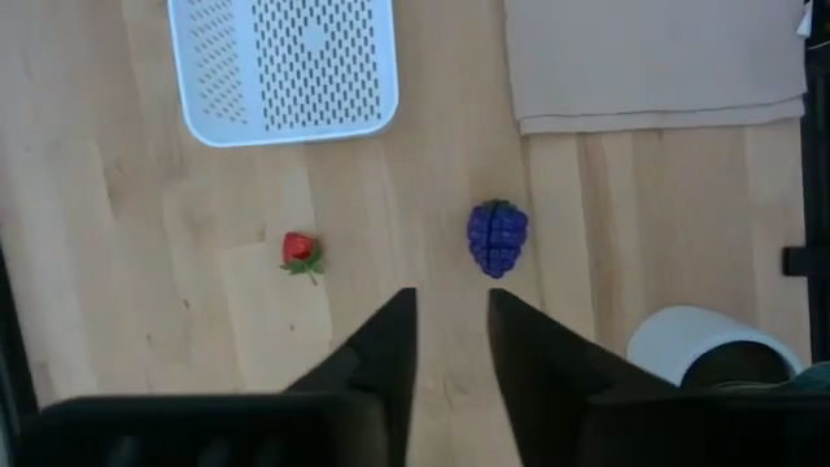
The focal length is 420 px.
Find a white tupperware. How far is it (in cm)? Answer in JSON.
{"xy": [284, 68], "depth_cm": 35.9}
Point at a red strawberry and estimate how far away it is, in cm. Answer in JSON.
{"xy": [298, 249], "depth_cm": 35.4}
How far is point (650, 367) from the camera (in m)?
0.333
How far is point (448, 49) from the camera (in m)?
0.358
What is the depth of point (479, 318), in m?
0.377
